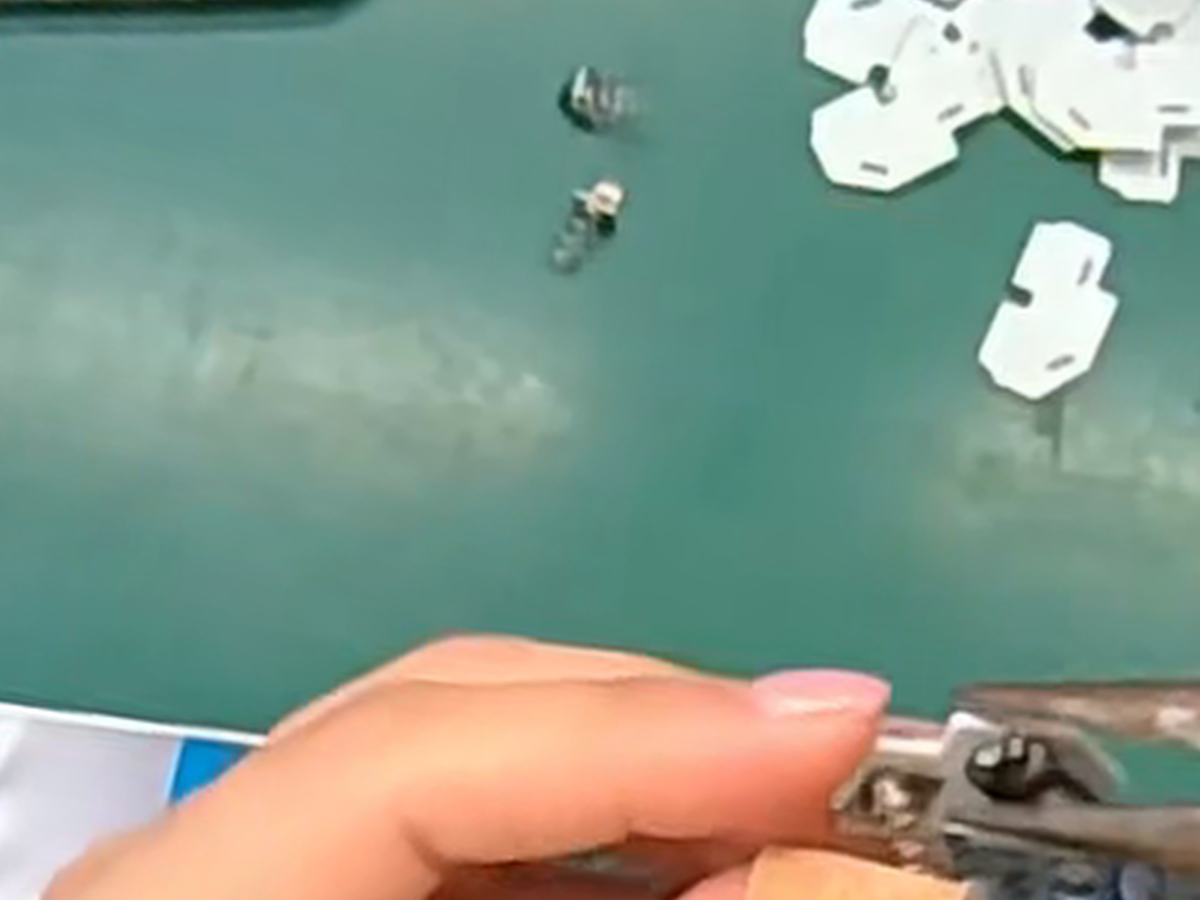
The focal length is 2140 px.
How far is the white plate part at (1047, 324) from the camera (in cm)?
32.2
